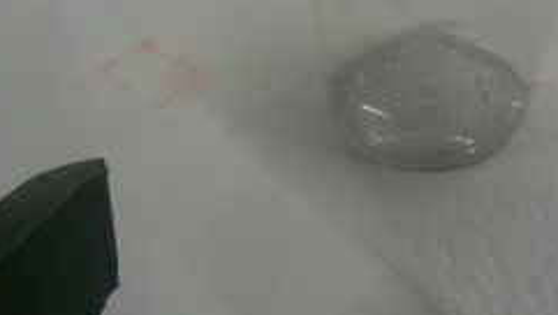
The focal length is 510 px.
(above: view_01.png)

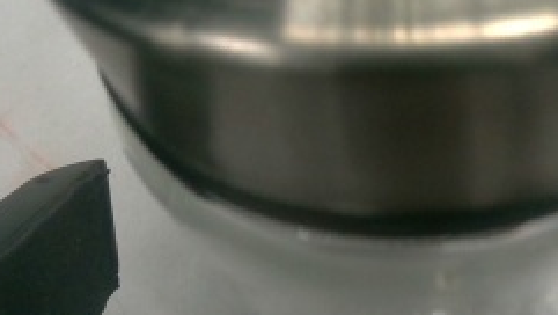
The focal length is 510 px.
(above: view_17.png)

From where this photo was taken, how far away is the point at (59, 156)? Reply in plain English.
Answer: The point at (59, 156) lies at roughly 6.4 inches from the camera.
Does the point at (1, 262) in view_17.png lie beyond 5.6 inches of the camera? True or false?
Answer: false
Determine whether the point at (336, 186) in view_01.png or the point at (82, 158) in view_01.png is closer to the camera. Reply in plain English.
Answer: The nearer to the camera, of the point at (336, 186) in view_01.png and the point at (82, 158) in view_01.png, is the point at (336, 186) in view_01.png.
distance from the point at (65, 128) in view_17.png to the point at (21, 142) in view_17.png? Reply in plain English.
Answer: The point at (21, 142) in view_17.png lies at a distance from the point at (65, 128) in view_17.png of about 0.6 inches.
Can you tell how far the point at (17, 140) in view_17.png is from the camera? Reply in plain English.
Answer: The camera is separated from the point at (17, 140) in view_17.png by 6.6 inches.
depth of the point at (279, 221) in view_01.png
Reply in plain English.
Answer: Seen from the camera, the point at (279, 221) in view_01.png lies at a depth of 6.8 inches.
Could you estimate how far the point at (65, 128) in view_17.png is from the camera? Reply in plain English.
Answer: The point at (65, 128) in view_17.png is at a depth of 6.6 inches.
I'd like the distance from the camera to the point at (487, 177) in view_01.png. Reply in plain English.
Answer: As far as I can tell, the point at (487, 177) in view_01.png is 6.5 inches from the camera.
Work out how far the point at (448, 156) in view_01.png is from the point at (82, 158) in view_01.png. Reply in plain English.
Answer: The segment joining the point at (448, 156) in view_01.png and the point at (82, 158) in view_01.png has a length of 5.6 inches.
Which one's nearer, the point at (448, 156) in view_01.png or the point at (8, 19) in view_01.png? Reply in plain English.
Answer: Comparing the point at (448, 156) in view_01.png with the point at (8, 19) in view_01.png, the nearer to the camera is the point at (448, 156) in view_01.png.
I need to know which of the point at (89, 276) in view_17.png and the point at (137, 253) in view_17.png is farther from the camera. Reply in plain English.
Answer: Comparing how far the point at (89, 276) in view_17.png and the point at (137, 253) in view_17.png are from the camera, the farther is the point at (137, 253) in view_17.png.
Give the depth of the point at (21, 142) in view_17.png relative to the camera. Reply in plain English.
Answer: Measured from the camera, the point at (21, 142) in view_17.png is 6.6 inches away.
